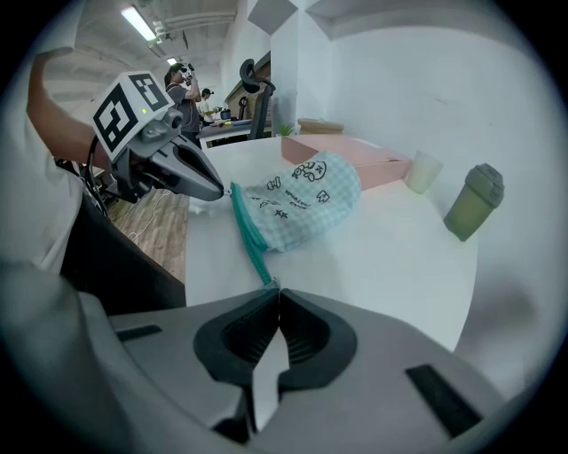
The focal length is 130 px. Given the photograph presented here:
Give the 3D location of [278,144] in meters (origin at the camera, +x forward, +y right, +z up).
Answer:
(0.479, -0.021, 0.314)

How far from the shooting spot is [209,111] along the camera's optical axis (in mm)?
2039

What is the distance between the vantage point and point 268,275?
5.08 inches

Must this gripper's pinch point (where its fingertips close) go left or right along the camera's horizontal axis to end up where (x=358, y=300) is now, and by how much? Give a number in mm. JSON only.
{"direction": "right", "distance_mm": 81}

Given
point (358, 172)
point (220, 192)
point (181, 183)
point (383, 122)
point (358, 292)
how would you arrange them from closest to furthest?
point (358, 292) → point (181, 183) → point (220, 192) → point (358, 172) → point (383, 122)

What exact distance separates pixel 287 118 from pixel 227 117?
2543 millimetres

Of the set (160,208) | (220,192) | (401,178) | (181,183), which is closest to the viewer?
(181,183)

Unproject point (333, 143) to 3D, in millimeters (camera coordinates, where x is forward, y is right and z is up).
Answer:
(288, 122, 199)

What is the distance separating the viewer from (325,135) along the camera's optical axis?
0.356 meters

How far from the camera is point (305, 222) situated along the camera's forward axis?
0.155 metres

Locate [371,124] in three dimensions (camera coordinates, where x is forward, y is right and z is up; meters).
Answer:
(0.438, 0.380, 0.432)

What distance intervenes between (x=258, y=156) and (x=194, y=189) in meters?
0.277

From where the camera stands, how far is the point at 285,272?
0.134 metres

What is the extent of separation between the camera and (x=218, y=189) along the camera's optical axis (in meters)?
0.174

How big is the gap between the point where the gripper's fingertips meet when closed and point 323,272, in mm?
56

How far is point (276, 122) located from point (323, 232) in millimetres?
977

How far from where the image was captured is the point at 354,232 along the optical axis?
0.563 feet

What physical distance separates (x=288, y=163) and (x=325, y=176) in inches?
7.88

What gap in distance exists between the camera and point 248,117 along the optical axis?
1798 mm

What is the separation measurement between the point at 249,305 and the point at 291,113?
2.868ft

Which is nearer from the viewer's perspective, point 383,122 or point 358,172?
point 358,172

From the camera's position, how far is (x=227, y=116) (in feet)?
7.340

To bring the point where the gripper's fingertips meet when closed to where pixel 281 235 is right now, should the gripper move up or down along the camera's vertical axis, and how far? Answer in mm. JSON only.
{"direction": "up", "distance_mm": 40}

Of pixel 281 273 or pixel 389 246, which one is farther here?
pixel 389 246

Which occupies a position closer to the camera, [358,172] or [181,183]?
[181,183]

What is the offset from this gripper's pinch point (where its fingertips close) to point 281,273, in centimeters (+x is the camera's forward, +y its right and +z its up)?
(2.7, 0.5, 0.2)

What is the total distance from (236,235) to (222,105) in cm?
384.6
